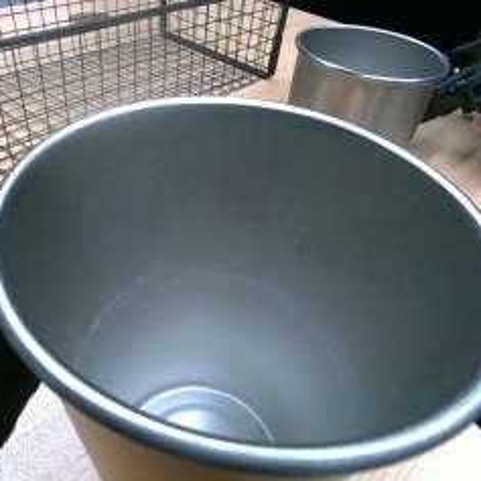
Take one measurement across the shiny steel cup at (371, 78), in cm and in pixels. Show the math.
Real size ≈ 6.8 cm
Endpoints: (298, 51), (429, 100)
Size in the image = √((429 − 298)² + (100 − 51)²) = 140 px
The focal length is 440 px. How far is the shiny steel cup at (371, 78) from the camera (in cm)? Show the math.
Distance from the camera = focal length × real size ÷ size in the image = 440 × 6.8 ÷ 140 = 21.4 cm
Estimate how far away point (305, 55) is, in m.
0.22
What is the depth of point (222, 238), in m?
0.12
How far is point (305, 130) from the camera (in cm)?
9.2
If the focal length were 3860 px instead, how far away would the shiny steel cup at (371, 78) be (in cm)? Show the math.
Distance from the camera = focal length × real size ÷ size in the image = 3860 × 6.8 ÷ 140 = 187.5 cm
